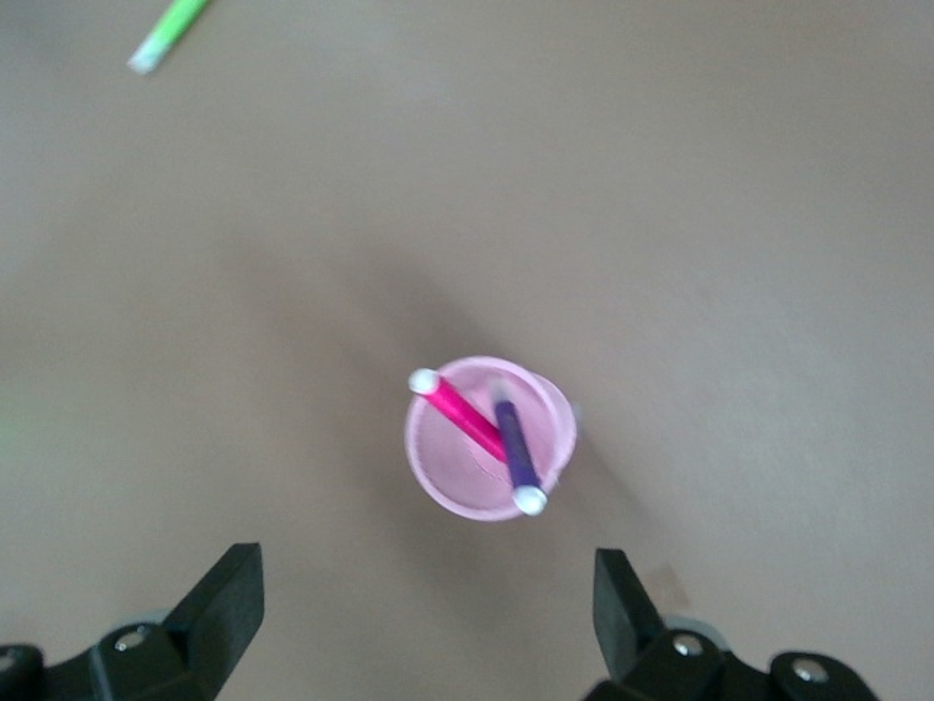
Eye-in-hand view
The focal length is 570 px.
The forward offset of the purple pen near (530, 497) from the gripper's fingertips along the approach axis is 4.5 in.
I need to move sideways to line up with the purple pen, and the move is 1.6 in to the right.
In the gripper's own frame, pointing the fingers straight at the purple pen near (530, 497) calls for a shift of 1.6 in to the right and 1.0 in down.
